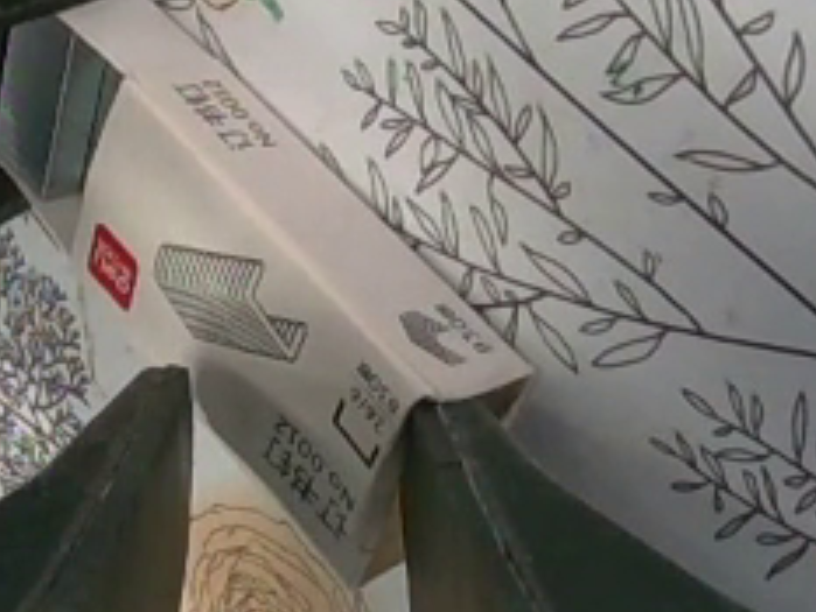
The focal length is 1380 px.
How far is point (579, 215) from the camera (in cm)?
13.3
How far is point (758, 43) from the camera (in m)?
0.116
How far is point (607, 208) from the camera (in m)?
0.130
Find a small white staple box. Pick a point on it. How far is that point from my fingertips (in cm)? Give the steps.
Where the fingertips would meet: pixel (296, 395), depth: about 14.9 cm
Small white staple box: pixel (232, 264), depth: about 14.7 cm
Ahead = object depth - fingertip depth = 14.7 - 14.9 = -0.2 cm
Right of the fingertips: about -0.7 cm
Down from the fingertips: about -1.4 cm
Total distance = sqrt(ahead^2 + right^2 + down^2) = sqrt((-0.2)^2 + (-0.7)^2 + (-1.4)^2) = 1.6 cm
